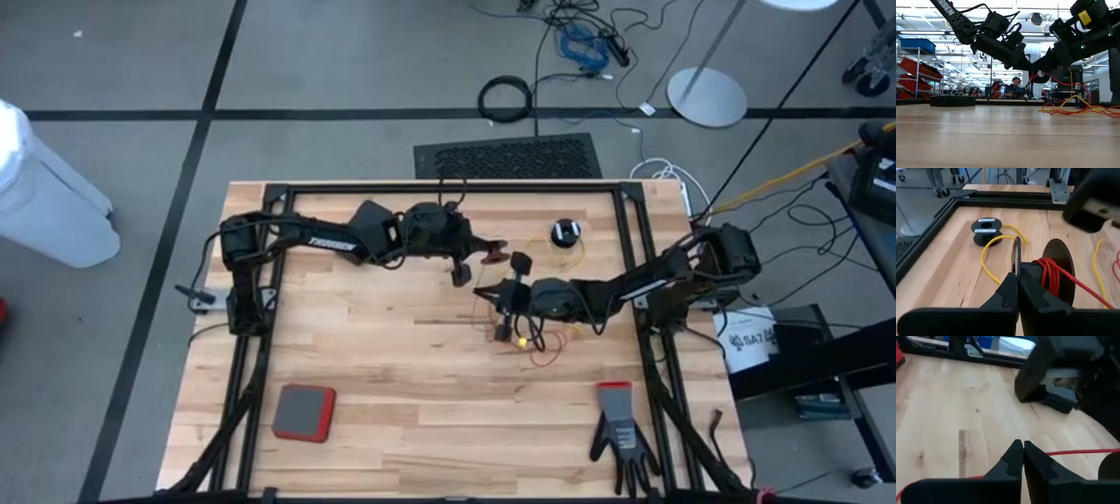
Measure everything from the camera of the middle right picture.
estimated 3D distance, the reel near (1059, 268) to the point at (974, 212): 381 mm.
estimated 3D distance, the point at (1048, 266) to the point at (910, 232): 1853 mm.
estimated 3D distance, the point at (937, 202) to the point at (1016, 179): 1156 mm.
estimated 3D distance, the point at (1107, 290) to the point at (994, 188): 473 mm.
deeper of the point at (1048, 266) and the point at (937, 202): The point at (937, 202).
